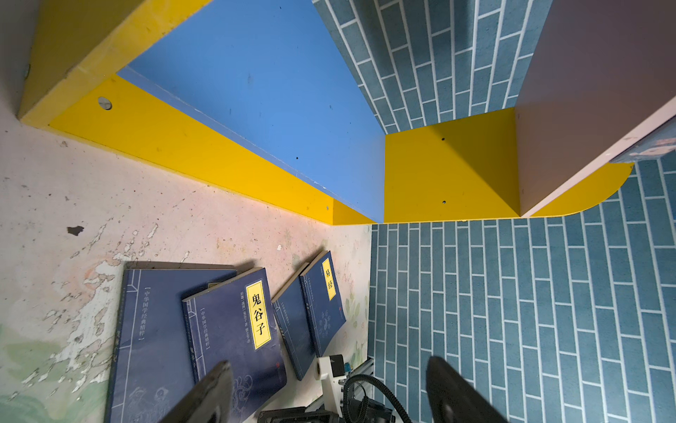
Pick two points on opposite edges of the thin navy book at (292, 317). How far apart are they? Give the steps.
True size ~ 18.6 cm
Endpoints: (289, 279), (298, 379)
Size in pixels = sqrt((298 - 289)**2 + (379 - 279)**2) = 100 px
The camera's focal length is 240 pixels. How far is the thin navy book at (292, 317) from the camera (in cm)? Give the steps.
Depth = focal length * true size / size in pixels = 240 * 18.6 / 100 = 44.6 cm
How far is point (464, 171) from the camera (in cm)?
47.6
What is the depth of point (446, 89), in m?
0.61
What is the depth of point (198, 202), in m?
0.31
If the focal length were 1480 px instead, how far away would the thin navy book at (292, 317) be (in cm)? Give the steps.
Depth = focal length * true size / size in pixels = 1480 * 18.6 / 100 = 275.3 cm
